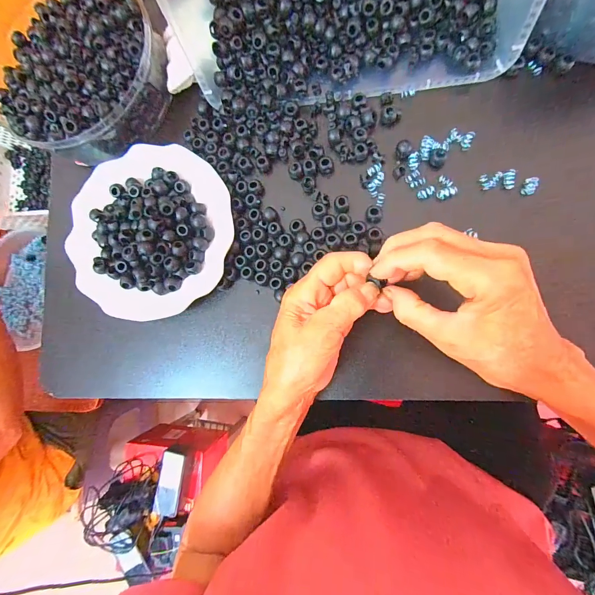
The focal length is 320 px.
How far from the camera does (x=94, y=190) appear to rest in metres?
0.334

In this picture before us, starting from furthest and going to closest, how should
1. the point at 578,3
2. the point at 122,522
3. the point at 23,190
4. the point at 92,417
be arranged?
the point at 92,417 → the point at 122,522 → the point at 23,190 → the point at 578,3

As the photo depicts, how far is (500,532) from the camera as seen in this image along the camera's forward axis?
0.284 metres

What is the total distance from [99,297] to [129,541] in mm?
665

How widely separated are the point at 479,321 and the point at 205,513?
294 mm

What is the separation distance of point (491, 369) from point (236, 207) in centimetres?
26.0

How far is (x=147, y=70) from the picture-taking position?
1.015 ft

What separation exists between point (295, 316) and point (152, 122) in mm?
292

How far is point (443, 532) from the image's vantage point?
267 mm

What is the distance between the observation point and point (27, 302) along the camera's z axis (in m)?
0.627

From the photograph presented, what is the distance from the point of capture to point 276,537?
0.865ft

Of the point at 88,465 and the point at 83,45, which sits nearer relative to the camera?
the point at 83,45

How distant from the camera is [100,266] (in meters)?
0.329

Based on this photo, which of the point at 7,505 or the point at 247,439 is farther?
the point at 7,505

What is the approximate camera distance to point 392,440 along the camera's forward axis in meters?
0.390

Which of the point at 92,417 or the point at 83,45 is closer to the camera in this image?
the point at 83,45

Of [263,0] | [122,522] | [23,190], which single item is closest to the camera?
[263,0]

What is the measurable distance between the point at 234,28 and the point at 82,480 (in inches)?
39.92

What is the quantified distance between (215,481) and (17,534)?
2.281ft

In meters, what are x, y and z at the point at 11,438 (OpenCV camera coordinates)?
(-0.430, 0.212, 0.478)

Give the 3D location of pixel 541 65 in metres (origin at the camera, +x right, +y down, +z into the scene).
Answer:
(0.227, -0.216, 0.289)

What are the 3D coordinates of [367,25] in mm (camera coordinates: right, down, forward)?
(69, -268, 301)

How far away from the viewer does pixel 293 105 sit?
1.054 ft
